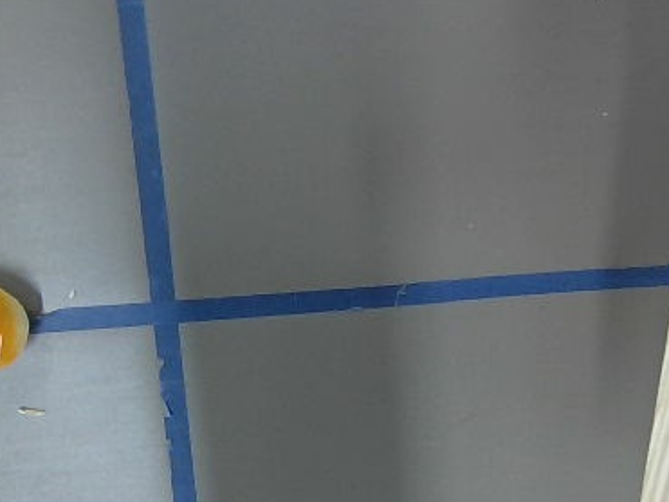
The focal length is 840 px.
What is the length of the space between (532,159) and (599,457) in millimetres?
148

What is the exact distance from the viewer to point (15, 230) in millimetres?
350

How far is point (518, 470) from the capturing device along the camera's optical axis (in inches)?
15.30

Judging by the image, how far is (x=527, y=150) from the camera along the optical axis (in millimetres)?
358

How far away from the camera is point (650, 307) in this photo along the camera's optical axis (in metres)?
0.377

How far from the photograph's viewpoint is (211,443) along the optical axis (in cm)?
37.4

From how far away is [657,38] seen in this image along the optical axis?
353 millimetres

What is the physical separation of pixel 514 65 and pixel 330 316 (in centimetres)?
13.1

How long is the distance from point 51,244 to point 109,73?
71mm

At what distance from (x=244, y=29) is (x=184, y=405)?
0.157 m

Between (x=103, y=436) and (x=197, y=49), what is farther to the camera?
(x=103, y=436)

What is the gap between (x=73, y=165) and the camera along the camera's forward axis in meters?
0.347

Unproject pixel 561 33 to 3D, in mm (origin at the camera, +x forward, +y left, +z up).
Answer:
(350, -94, 90)

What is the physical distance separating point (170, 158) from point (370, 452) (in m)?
0.155

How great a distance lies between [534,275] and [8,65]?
22.6cm

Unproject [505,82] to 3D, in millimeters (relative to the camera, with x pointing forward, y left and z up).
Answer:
(352, -71, 70)

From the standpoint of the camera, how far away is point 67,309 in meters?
0.358

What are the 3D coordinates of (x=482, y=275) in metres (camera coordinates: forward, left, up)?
(0.368, -0.065, -0.011)

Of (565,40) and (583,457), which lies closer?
(565,40)

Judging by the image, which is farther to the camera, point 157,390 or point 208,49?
point 157,390

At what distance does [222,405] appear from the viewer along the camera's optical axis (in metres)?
0.371
